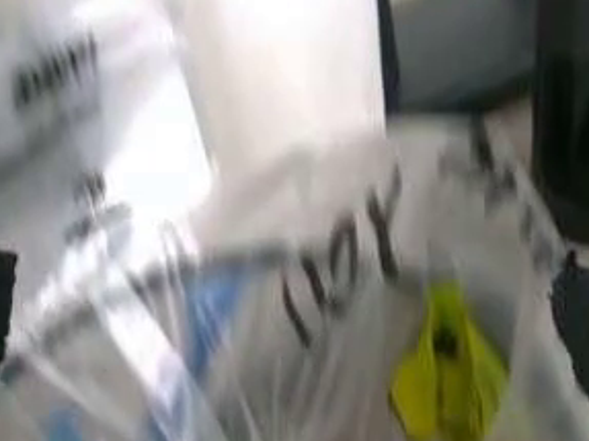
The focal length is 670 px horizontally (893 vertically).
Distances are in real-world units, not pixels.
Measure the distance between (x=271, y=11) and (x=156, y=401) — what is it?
0.357 meters

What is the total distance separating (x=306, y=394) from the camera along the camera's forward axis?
0.962 feet

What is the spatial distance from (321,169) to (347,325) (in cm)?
5.0

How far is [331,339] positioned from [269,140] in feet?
1.149

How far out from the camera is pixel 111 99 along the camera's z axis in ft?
1.333

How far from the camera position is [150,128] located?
42.0 cm

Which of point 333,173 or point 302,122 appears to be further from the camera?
point 302,122

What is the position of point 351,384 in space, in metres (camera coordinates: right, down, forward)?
(0.023, 0.052, 0.282)

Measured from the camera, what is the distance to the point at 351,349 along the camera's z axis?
27.7cm

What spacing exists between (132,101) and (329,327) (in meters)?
0.197

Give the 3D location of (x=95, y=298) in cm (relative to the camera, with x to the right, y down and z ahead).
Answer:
(-9.4, 2.7, 30.5)

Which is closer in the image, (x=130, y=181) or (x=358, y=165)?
(x=358, y=165)

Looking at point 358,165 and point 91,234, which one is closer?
point 358,165

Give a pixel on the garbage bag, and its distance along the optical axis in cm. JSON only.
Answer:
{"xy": [386, 392], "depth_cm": 27.8}

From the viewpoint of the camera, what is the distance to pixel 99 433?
0.989 feet

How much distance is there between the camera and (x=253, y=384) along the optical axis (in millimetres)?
306

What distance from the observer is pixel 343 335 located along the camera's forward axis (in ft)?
0.910

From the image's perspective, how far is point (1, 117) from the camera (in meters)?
0.362
